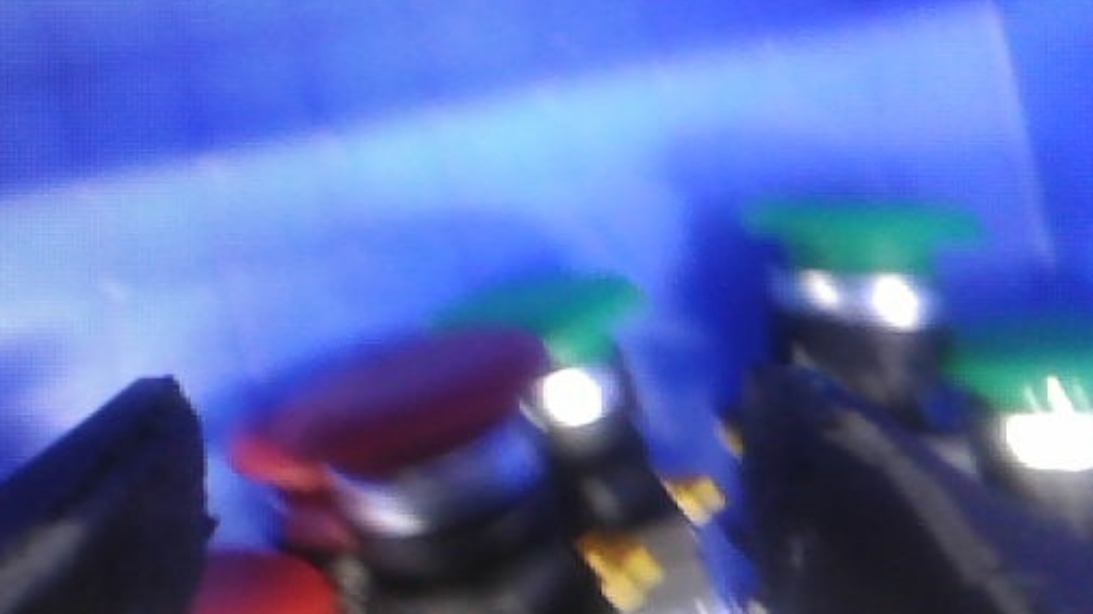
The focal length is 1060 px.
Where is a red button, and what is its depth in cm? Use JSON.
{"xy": [392, 411], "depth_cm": 16.5}
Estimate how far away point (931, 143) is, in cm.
21.1
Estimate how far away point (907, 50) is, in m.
0.213
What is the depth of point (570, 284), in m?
0.190
